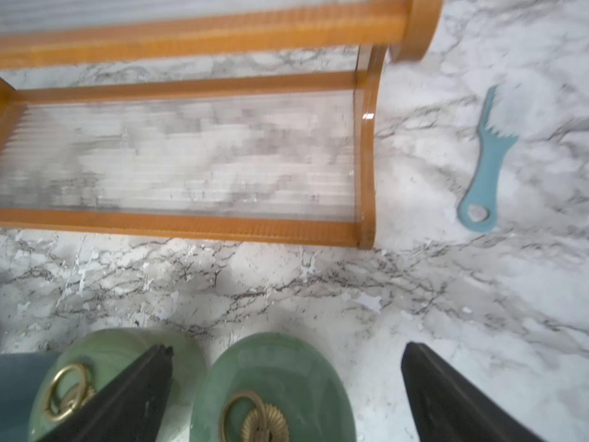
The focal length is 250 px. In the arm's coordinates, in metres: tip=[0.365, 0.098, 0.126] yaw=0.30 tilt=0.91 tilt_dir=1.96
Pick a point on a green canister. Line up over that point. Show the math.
Green canister: pixel (272, 386)
Where the gripper would land: (298, 358)
Error right in the image ≈ -0.013 m
Error up in the image ≈ -0.011 m
Image right, in the arm's axes = (cos(yaw), sin(yaw)) = (cos(0.30), sin(0.30)) = (0.955, 0.296)
Image up, in the arm's axes = (-sin(yaw), cos(yaw)) = (-0.296, 0.955)
Move = error right * image right + error up * image up = -0.013 * (0.955, 0.296) + (-0.011) * (-0.296, 0.955) = (-0.009, -0.014) m
New position = tip + move = (0.365, 0.098) + (-0.009, -0.014) = (0.356, 0.084) m
Distance to move = sqrt((-0.009)^2 + (-0.014)^2) = 0.017 m
Lined up before the move (within 0.02 m)? 0.017 < 0.02, so yes
